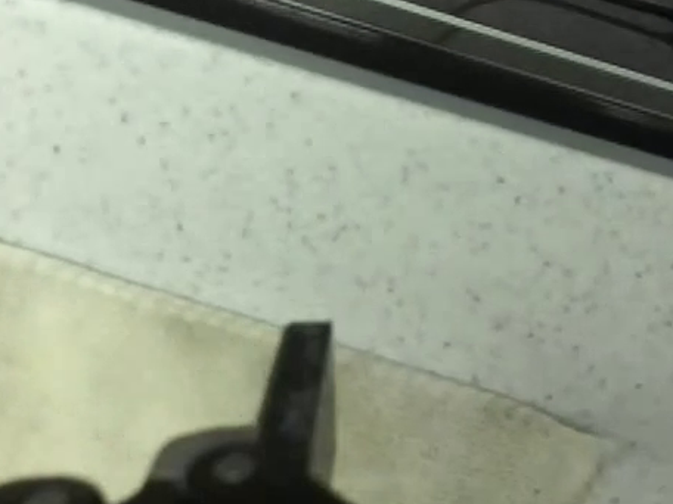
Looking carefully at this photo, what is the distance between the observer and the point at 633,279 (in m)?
0.242

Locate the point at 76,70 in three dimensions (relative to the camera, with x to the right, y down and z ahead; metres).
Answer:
(-0.055, -0.039, 0.235)

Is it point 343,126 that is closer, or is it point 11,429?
point 343,126

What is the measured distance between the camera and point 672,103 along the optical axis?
0.292 metres

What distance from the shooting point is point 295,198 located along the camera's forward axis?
0.241 meters

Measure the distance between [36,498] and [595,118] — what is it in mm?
213

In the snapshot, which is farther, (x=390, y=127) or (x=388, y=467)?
(x=388, y=467)

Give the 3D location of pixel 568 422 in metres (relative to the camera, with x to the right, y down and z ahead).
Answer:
(0.055, 0.040, 0.255)

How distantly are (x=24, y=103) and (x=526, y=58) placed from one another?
0.437 ft

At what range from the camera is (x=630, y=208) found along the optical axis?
23.7 centimetres

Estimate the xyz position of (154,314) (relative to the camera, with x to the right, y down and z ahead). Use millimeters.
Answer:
(-41, 14, 249)

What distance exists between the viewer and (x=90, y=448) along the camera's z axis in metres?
0.258

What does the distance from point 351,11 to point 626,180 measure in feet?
0.299

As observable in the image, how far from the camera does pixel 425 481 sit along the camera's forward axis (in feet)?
0.856

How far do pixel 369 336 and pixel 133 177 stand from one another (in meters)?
0.064

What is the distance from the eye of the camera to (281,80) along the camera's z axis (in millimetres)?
233

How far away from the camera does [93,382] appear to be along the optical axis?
0.252 meters

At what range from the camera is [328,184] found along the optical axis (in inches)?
9.44

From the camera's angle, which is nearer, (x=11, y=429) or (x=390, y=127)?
(x=390, y=127)

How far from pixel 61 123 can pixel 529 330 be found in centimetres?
11.4

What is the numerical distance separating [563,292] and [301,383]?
4.79 inches
